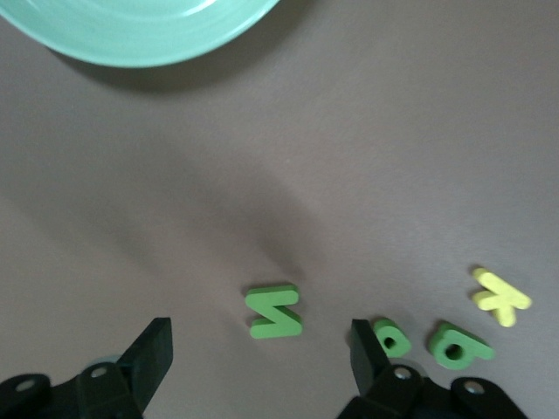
The point at x=336, y=234 is at a depth of 199 mm.
The depth of the point at x=234, y=164 is 195 mm.
The distance from the camera to the point at x=54, y=197 is 203 mm.
